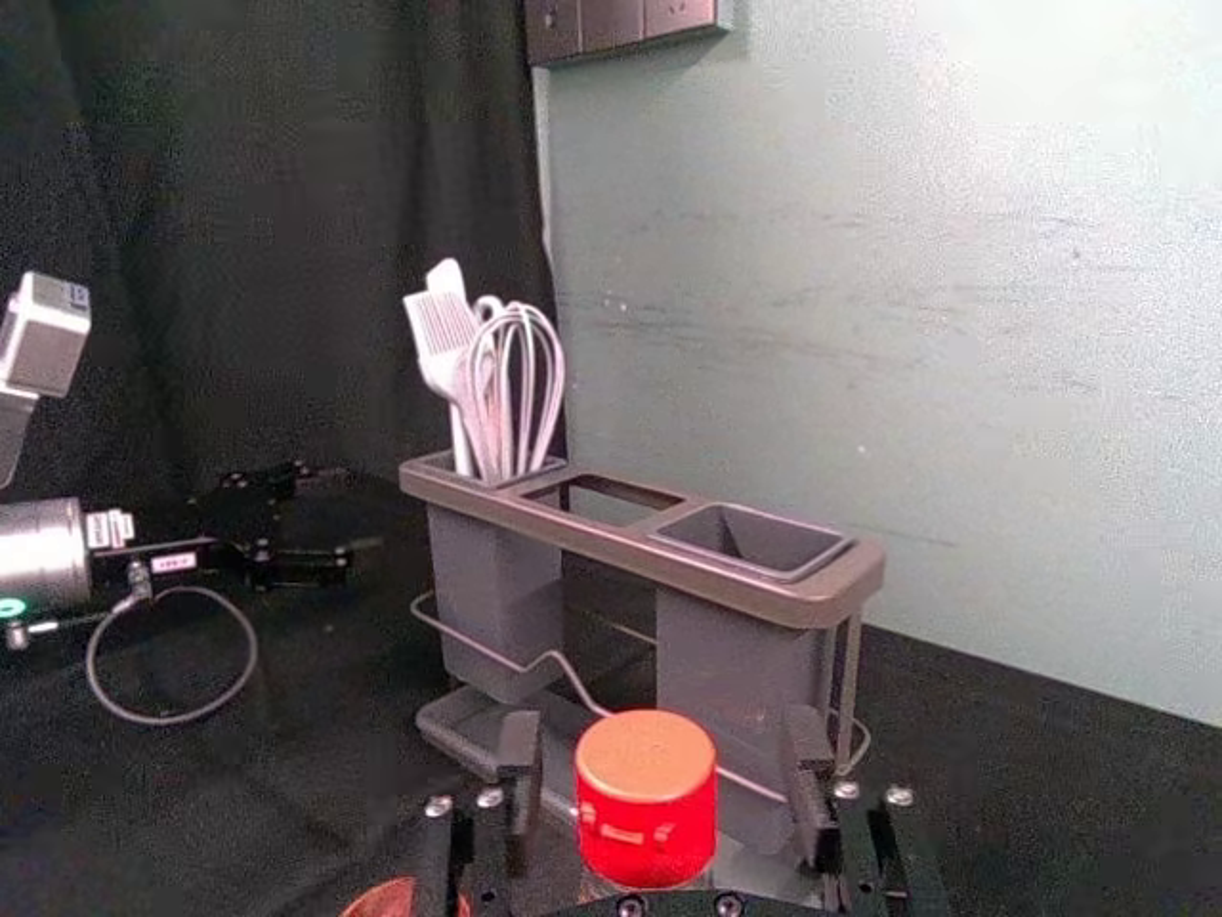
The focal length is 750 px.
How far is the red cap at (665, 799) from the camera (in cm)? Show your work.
Real size ≈ 2.8 cm
Opposite edges: (577, 799), (716, 799)
Size in the image = 716 − 577 = 139 px
Distance from the camera = focal length × real size / size in the image = 750 × 2.8 / 139 = 15.1 cm
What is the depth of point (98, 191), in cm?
70.1
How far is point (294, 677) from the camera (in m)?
0.483
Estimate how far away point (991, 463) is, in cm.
74.0
